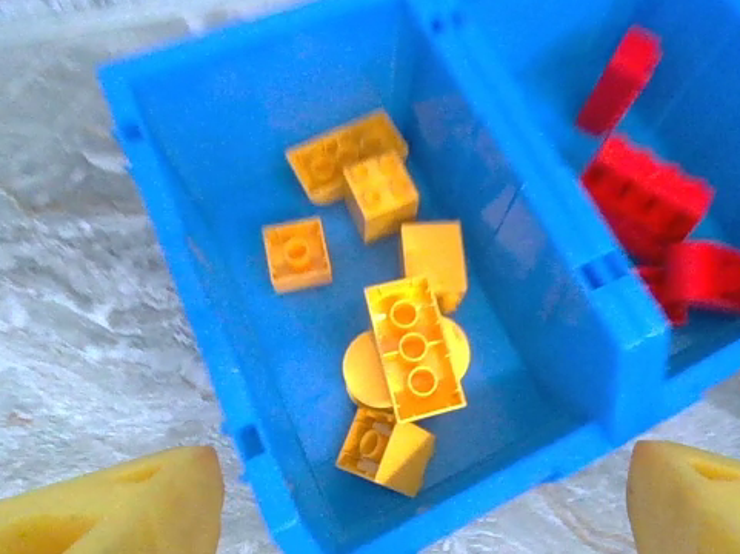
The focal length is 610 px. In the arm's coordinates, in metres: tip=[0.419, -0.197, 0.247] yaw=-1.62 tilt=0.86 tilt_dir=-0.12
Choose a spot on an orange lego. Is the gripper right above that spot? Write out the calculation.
Orange lego: at (299, 260)
Going straight down, the gripper lands at: (383, 499)
Gap right in the picture ~ -0.049 m
Gap up in the picture ~ 0.119 m
Picture right, in the arm's axes = (cos(yaw), sin(yaw)) = (cos(-1.62), sin(-1.62)) = (-0.049, -0.999)
Picture up, in the arm's axes = (-sin(yaw), cos(yaw)) = (0.999, -0.049)
Move = gap right * picture right + gap up * picture up = -0.049 * (-0.049, -0.999) + 0.119 * (0.999, -0.049) = (0.121, 0.043) m
New position = tip + move = (0.419, -0.197) + (0.121, 0.043) = (0.540, -0.154) m
Distance to move = sqrt(0.121**2 + 0.043**2) = 0.128 m
Lined up (within 0.02 m)? 0.128 >= 0.02, so no
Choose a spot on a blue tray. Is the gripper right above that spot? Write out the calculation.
Blue tray: at (483, 48)
Going straight down, the gripper lands at: (383, 499)
Gap right in the picture ~ 0.039 m
Gap up in the picture ~ 0.189 m
Picture right, in the arm's axes = (cos(yaw), sin(yaw)) = (cos(-1.62), sin(-1.62)) = (-0.049, -0.999)
Picture up, in the arm's axes = (-sin(yaw), cos(yaw)) = (0.999, -0.049)
Move = gap right * picture right + gap up * picture up = 0.039 * (-0.049, -0.999) + 0.189 * (0.999, -0.049) = (0.187, -0.048) m
New position = tip + move = (0.419, -0.197) + (0.187, -0.048) = (0.606, -0.245) m
Distance to move = sqrt(0.187**2 + (-0.048)**2) = 0.193 m
Lined up (within 0.02 m)? 0.193 >= 0.02, so no
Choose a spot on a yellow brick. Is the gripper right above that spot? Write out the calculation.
Yellow brick: at (431, 242)
Going straight down, the gripper lands at: (383, 499)
Gap right in the picture ~ 0.022 m
Gap up in the picture ~ 0.127 m
Picture right, in the arm's axes = (cos(yaw), sin(yaw)) = (cos(-1.62), sin(-1.62)) = (-0.049, -0.999)
Picture up, in the arm's axes = (-sin(yaw), cos(yaw)) = (0.999, -0.049)
Move = gap right * picture right + gap up * picture up = 0.022 * (-0.049, -0.999) + 0.127 * (0.999, -0.049) = (0.126, -0.028) m
New position = tip + move = (0.419, -0.197) + (0.126, -0.028) = (0.545, -0.225) m
Distance to move = sqrt(0.126**2 + (-0.028)**2) = 0.129 m
Lined up (within 0.02 m)? 0.129 >= 0.02, so no
